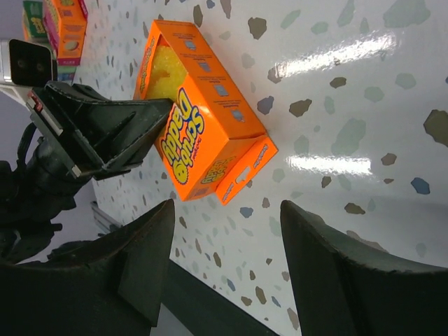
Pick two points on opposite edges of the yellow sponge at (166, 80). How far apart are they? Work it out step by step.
True size ≈ 4.3 cm
Endpoints: (163, 97), (172, 50)
Size in the image = √((172 − 163)² + (97 − 50)²) = 48 px
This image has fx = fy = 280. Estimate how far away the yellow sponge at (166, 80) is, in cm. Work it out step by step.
Depth = focal length × true size ÷ size in the image = 280 × 4.3 ÷ 48 = 25.1 cm
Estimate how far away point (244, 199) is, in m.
0.26
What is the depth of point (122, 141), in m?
0.25
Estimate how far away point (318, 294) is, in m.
0.09
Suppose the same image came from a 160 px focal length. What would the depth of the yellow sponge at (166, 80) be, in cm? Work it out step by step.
Depth = focal length × true size ÷ size in the image = 160 × 4.3 ÷ 48 = 14.3 cm
